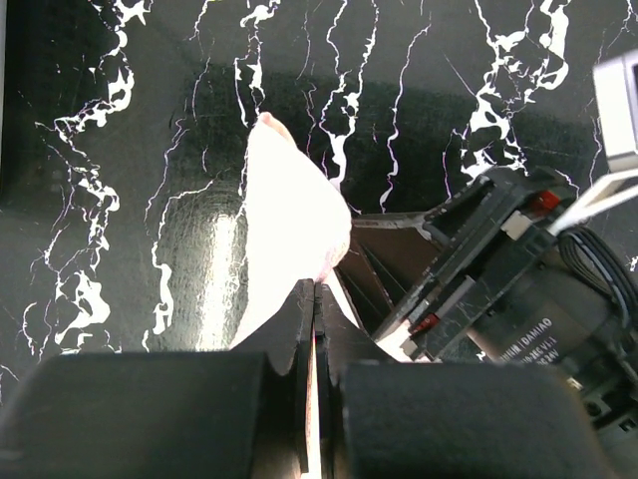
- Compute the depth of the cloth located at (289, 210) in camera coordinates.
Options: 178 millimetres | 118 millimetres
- 178 millimetres
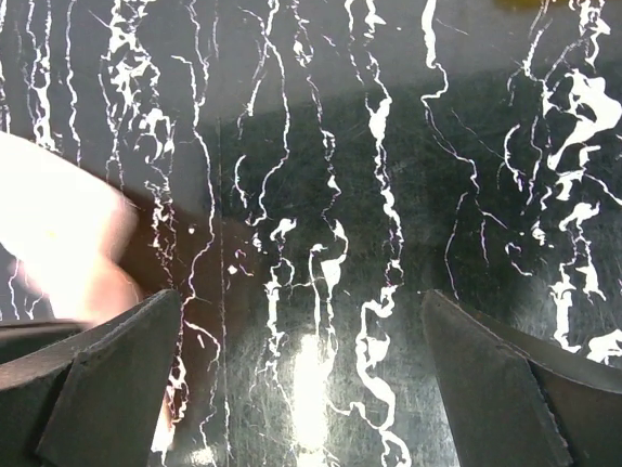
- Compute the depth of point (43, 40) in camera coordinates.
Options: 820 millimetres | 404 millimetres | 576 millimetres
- 404 millimetres
